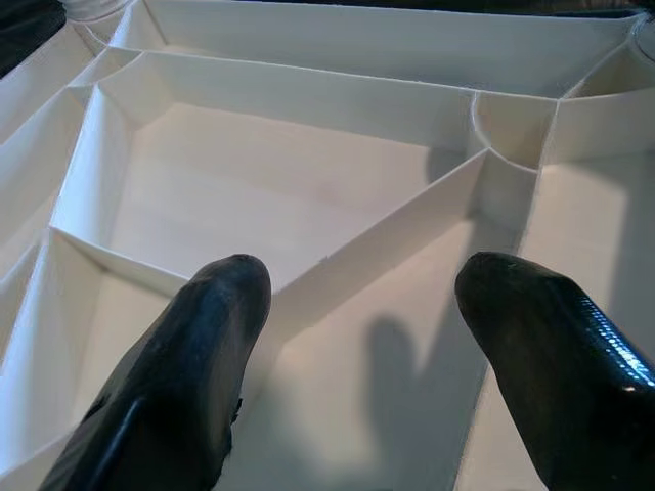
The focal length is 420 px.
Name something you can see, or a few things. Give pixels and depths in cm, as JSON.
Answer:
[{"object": "diagonal rib", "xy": [389, 235], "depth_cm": 14.0}]

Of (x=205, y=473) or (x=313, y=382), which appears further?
(x=313, y=382)

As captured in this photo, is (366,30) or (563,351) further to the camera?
(366,30)

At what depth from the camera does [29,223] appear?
0.605 ft

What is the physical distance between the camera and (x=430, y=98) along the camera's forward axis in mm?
167

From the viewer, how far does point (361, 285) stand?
0.146 metres

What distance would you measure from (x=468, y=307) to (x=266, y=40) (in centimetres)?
19.8

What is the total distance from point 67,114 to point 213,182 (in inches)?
3.77

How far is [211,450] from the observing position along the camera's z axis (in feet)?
0.208

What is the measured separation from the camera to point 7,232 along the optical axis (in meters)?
0.181

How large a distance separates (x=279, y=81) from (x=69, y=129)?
113 mm

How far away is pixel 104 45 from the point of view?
24.4cm

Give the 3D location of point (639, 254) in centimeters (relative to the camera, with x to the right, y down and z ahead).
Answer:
(10.1, 0.4, 13.5)

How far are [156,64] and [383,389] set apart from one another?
0.660 ft

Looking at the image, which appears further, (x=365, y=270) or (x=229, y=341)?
(x=365, y=270)

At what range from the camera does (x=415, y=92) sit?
168 mm

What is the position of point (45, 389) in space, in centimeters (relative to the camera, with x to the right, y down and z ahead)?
(-9.5, 4.9, 13.7)

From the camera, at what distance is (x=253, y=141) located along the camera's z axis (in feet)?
0.659
